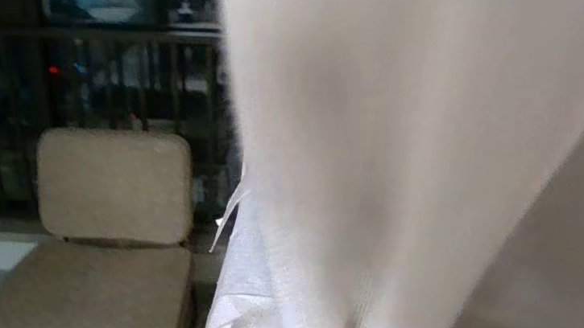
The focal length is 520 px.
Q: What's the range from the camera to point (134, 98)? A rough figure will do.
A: 179 cm
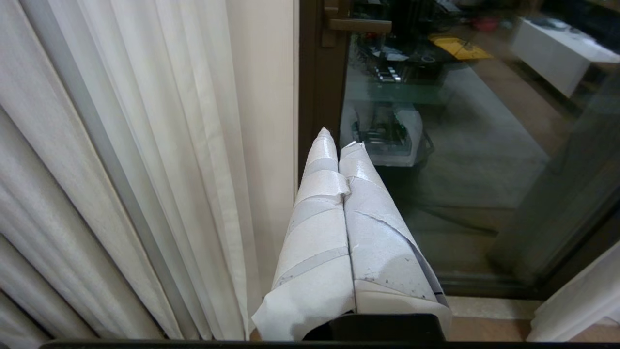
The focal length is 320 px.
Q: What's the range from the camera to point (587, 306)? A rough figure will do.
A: 90 cm
